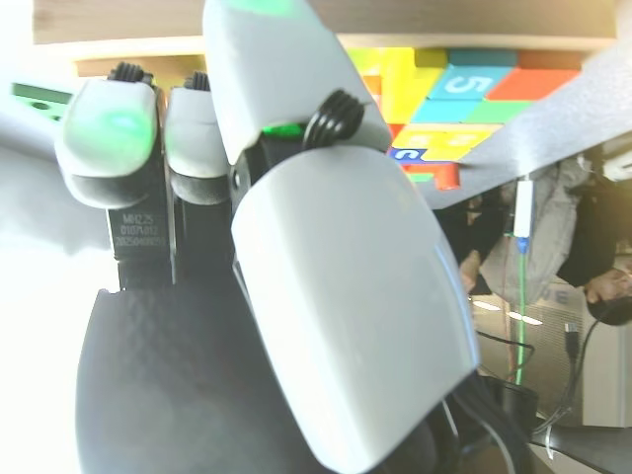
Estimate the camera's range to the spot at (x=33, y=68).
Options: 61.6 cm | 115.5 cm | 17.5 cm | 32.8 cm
17.5 cm
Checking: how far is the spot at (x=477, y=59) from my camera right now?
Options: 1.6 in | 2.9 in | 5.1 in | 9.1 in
5.1 in
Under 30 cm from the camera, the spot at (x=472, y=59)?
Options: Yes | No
Yes
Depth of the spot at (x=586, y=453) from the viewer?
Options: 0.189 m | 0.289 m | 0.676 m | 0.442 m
0.442 m
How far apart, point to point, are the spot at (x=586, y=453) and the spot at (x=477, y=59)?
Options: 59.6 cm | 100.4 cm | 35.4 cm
59.6 cm
